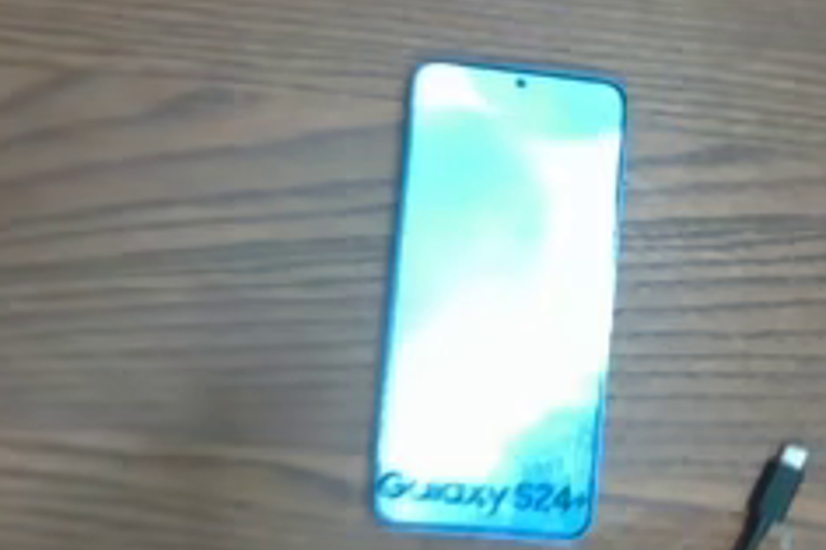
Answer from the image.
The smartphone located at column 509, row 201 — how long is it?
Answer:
15.8cm.
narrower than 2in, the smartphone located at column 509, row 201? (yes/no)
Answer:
No.
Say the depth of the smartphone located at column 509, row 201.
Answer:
38.3cm.
